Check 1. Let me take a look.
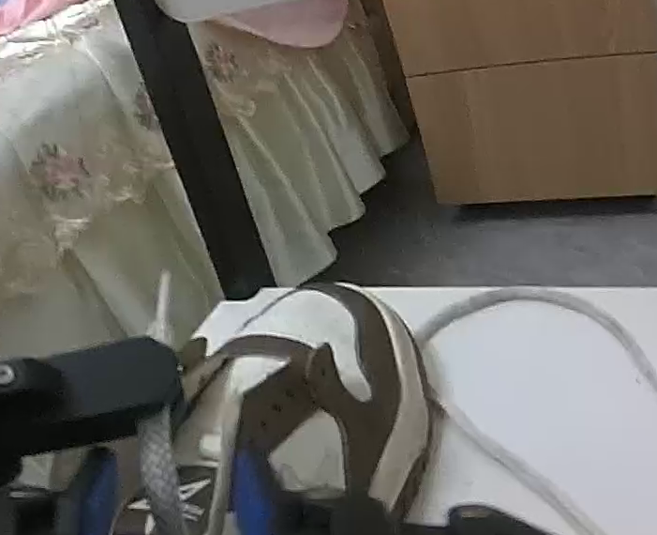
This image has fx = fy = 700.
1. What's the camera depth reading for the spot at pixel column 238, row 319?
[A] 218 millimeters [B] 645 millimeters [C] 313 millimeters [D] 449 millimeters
[D]
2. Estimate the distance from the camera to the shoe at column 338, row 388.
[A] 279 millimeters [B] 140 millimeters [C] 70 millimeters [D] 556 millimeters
[A]
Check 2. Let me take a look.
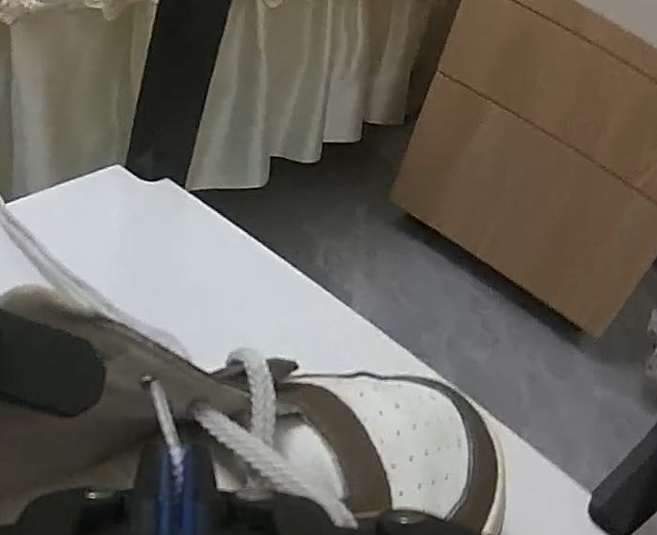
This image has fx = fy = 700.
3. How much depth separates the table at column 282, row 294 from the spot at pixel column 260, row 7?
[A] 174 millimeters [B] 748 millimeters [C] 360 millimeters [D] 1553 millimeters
[C]
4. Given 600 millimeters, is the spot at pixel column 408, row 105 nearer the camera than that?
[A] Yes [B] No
[B]
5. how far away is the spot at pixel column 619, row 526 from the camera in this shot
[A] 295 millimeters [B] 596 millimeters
[A]
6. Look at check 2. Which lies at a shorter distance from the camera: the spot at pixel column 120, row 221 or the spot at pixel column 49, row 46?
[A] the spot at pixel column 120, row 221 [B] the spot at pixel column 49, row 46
[A]
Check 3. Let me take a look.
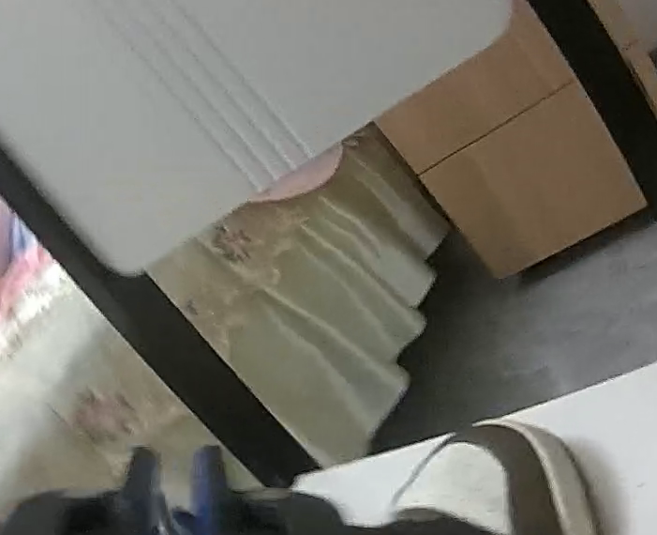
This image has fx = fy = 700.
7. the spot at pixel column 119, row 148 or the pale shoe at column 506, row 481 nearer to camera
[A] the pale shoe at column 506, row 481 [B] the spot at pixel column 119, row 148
[A]
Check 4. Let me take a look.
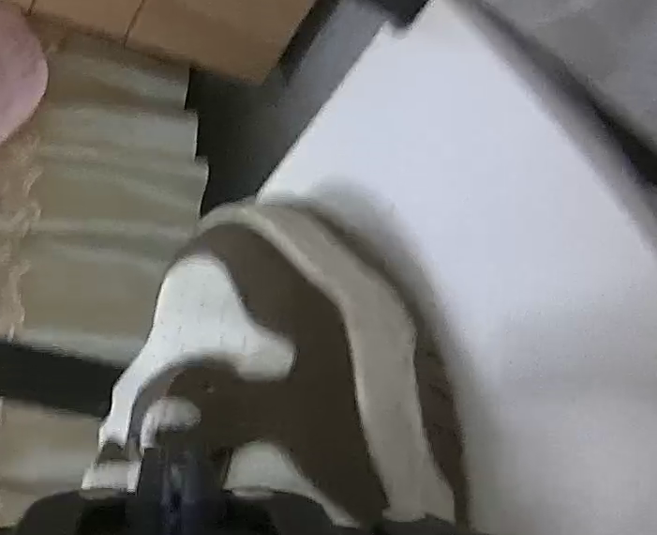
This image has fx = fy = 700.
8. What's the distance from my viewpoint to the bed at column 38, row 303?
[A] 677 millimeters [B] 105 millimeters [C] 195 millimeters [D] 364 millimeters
[A]
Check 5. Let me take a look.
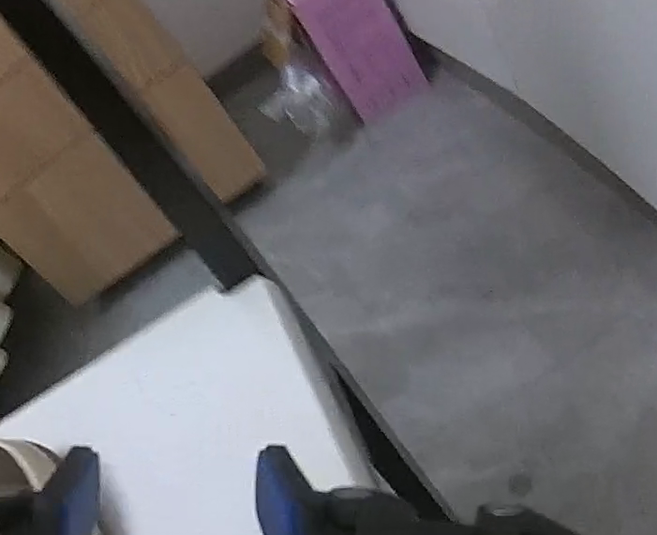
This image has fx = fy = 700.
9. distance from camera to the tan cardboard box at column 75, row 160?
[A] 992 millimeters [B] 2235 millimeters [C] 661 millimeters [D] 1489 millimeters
[A]
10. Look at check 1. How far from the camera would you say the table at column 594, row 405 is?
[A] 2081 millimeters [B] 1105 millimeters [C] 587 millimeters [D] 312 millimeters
[D]
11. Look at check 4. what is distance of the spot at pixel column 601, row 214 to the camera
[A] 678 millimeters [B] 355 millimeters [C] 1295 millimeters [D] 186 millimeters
[D]
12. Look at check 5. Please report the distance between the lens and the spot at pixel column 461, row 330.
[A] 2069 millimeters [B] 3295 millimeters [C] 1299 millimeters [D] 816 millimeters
[D]
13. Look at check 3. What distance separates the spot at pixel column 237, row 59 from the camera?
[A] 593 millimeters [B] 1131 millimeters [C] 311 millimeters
[C]
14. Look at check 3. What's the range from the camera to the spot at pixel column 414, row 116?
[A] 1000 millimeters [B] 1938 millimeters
[A]
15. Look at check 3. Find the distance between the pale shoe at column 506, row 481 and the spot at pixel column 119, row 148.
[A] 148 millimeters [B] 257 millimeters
[B]
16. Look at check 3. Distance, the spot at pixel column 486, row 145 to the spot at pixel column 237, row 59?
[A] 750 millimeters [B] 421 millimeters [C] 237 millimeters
[A]
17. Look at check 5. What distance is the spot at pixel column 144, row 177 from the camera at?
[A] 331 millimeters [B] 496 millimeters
[A]
